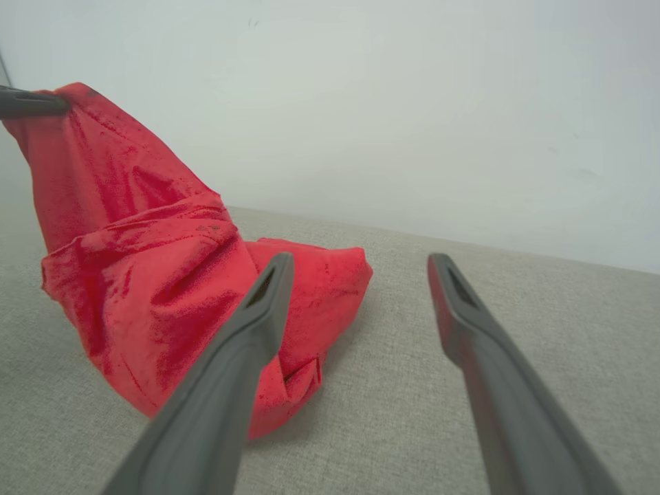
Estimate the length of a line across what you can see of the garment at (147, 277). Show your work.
Real size: about 12.7 cm
Endpoints: (95, 366), (203, 184)
Apparent size = sqrt((203 - 95)^2 + (366 - 184)^2) = 212 px
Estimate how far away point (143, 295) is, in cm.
17.0
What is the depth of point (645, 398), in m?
0.22
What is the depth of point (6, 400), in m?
0.20
